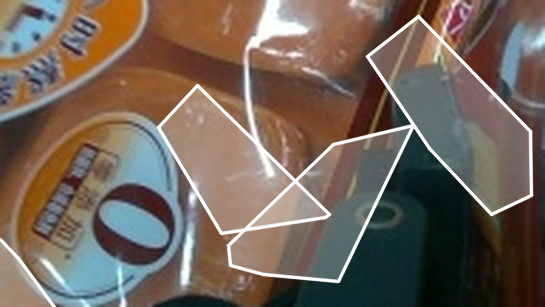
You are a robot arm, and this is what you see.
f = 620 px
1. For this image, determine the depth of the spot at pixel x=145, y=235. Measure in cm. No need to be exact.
13
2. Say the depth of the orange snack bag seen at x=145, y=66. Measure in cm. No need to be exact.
14
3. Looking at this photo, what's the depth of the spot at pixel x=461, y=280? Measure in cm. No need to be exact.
8
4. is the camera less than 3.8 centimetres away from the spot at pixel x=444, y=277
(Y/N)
N
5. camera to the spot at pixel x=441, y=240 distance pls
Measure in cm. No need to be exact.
8
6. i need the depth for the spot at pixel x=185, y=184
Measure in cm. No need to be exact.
13
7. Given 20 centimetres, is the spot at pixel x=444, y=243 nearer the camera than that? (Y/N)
Y
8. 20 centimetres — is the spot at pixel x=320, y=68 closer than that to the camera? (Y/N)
Y
